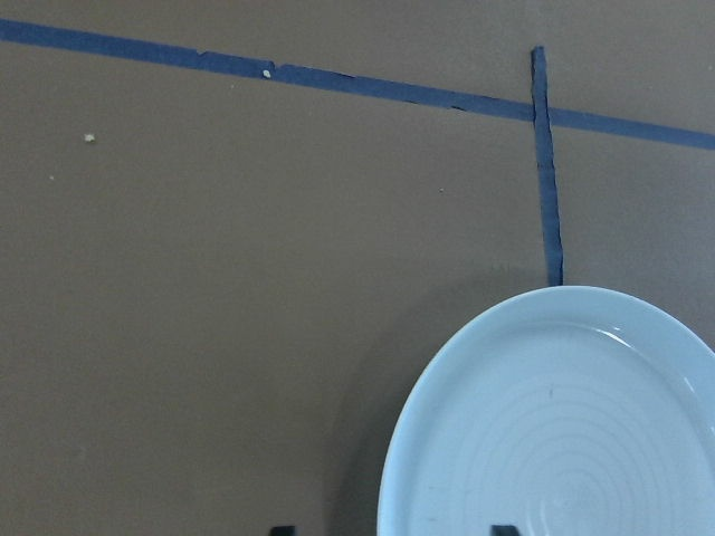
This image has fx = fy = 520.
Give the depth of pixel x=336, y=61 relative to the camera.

9.5 in.

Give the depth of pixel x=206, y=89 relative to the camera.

8.7 in.

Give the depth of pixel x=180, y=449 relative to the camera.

7.5 in.

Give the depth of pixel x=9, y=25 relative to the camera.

8.1 in.

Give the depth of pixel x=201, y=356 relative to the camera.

7.8 in.

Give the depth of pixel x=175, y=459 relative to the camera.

7.4 in.

